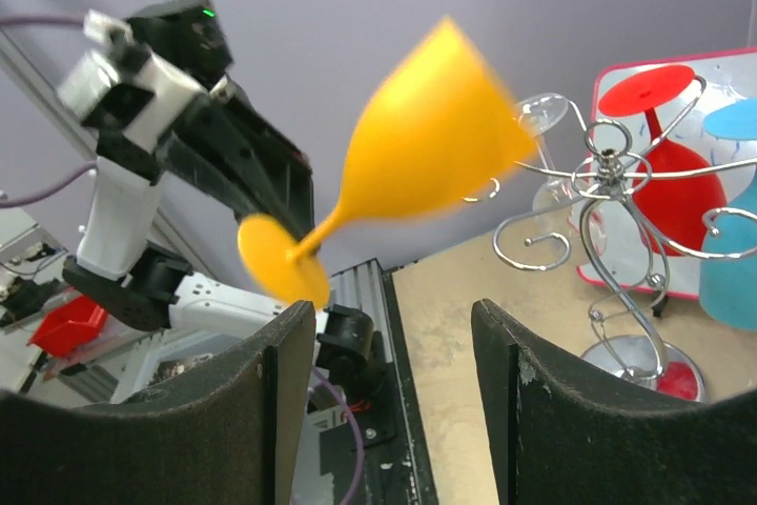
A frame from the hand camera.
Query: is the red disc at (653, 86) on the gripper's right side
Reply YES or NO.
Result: YES.
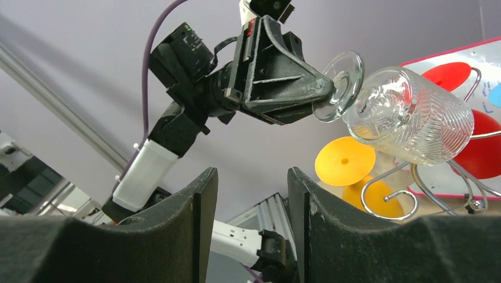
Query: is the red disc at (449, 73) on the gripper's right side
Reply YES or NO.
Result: YES.
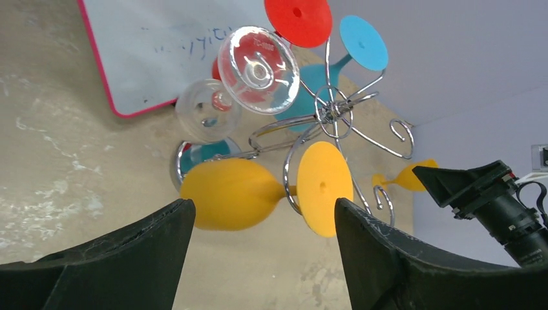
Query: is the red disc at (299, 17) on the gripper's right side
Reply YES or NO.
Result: YES.
